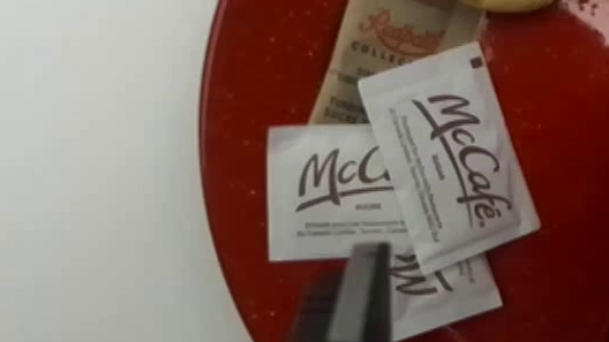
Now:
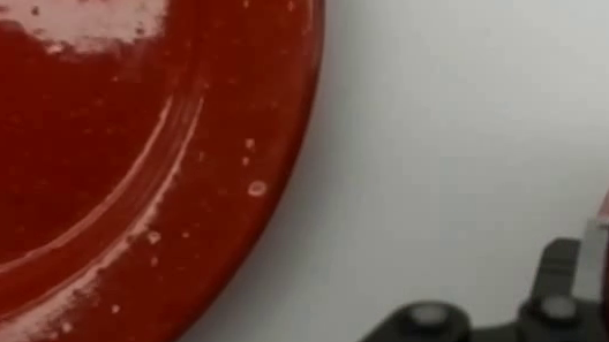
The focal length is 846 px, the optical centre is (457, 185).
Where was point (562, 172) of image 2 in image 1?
out of view
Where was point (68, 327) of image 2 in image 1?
out of view
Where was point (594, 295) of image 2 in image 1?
on the gripper
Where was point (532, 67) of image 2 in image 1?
out of view
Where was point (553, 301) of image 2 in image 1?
on the gripper
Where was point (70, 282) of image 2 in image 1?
out of view
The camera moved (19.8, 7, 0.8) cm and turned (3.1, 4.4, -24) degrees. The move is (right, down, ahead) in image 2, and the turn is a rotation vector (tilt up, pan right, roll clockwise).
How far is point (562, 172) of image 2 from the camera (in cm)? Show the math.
Match in image 1: out of view, so can't triangulate
Depth ≈ 26.3 cm
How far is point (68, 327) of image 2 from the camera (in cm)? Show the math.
Match in image 1: out of view, so can't triangulate
Depth ≈ 25.1 cm
